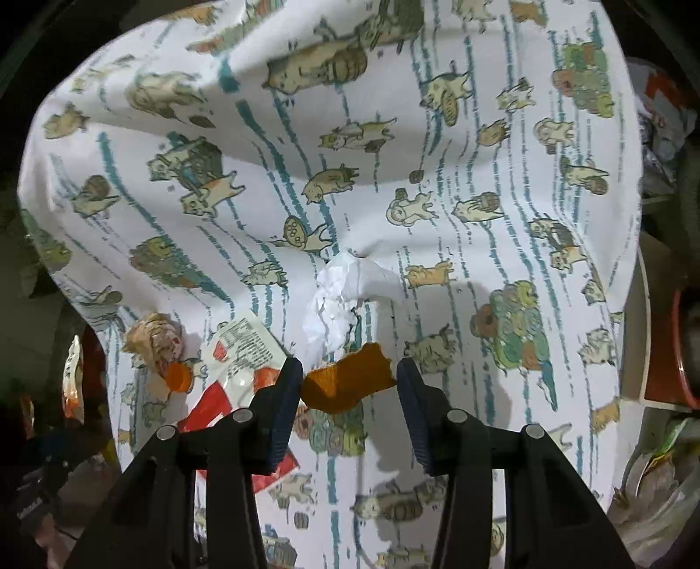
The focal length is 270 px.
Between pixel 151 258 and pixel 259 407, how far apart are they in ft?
0.571

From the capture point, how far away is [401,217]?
0.700 feet

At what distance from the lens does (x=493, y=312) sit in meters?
0.194

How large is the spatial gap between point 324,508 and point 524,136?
1.150 ft

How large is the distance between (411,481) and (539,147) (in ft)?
0.978

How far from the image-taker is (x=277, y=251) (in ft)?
0.714

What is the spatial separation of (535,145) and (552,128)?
0.027 metres

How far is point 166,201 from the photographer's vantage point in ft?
0.427

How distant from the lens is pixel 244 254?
0.687ft

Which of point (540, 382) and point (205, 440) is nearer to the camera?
point (205, 440)

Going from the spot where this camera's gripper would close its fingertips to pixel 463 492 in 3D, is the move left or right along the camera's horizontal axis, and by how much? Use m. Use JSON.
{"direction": "right", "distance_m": 0.024}

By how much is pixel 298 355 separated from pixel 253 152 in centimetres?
16.0

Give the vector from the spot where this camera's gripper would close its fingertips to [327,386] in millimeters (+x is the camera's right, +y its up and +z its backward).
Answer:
(-11, -2, 20)

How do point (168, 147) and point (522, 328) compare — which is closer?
point (168, 147)

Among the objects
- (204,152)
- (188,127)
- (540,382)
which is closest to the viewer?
(188,127)

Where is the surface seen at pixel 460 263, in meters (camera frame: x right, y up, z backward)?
(0.095, 0.027, -0.217)

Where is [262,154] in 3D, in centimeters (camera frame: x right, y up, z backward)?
(-5.6, 9.0, -15.0)

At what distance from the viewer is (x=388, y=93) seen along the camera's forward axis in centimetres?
11.5

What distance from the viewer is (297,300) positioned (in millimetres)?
242

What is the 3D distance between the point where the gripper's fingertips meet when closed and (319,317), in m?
0.095

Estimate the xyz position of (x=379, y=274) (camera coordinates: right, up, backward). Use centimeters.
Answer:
(2.4, 1.7, -21.7)

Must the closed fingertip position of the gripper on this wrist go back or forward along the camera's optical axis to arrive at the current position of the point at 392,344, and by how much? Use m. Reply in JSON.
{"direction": "forward", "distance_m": 0.076}

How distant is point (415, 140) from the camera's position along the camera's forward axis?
6.00 inches

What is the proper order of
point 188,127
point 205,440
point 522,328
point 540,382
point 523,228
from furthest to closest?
point 523,228 > point 522,328 > point 540,382 > point 188,127 > point 205,440

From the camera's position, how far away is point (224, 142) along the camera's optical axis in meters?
0.129

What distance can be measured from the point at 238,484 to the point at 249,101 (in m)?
0.140

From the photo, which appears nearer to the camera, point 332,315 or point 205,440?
point 205,440
